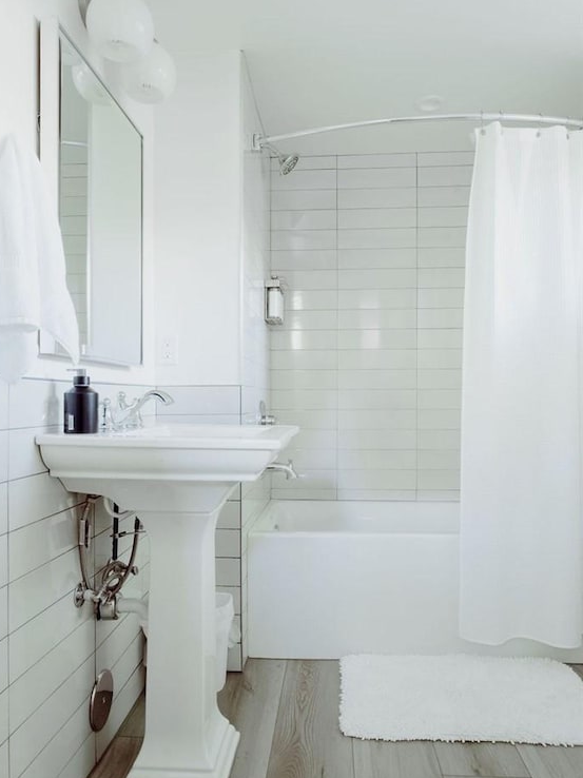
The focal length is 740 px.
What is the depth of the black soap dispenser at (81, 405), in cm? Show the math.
Opposite edges: (81, 369), (81, 434)
Physical size ≈ 16.2 cm
Size in the image = 434 − 369 = 65 px
Distance = focal length × physical size ÷ size in the image = 740 × 16.2 ÷ 65 = 184.4 cm
